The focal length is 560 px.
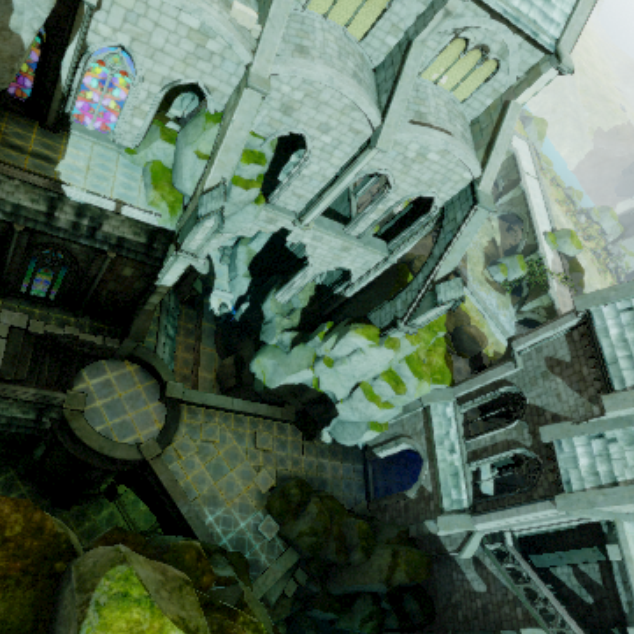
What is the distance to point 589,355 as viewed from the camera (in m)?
25.3

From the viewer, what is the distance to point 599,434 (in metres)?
24.5

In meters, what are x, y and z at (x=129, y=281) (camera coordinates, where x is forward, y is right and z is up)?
(25.60, -8.63, 1.57)

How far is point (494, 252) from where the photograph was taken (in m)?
64.7

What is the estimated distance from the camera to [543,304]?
58.3 metres

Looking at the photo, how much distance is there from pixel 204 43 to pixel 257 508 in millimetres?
22231

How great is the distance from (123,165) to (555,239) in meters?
52.0

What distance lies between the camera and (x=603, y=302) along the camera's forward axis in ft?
82.4

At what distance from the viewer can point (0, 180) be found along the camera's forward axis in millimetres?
20871

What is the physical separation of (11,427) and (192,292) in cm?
1228

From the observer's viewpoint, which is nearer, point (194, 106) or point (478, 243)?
point (194, 106)

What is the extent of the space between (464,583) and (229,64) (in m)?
26.4

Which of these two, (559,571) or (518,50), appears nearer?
(518,50)

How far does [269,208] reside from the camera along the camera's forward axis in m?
27.1

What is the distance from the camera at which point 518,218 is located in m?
64.3

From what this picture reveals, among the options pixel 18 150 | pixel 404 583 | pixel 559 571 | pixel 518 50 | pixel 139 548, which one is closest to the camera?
pixel 139 548

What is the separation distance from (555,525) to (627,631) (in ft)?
16.6

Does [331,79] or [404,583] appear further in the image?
[404,583]

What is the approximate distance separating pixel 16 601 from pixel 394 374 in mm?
22899

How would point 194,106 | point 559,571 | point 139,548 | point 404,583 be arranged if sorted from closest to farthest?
point 139,548 → point 559,571 → point 404,583 → point 194,106

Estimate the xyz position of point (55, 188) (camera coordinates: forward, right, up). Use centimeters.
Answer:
(2168, -1015, 493)

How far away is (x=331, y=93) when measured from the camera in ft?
72.3

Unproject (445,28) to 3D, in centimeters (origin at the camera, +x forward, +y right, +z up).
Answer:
(2356, 523, 1176)
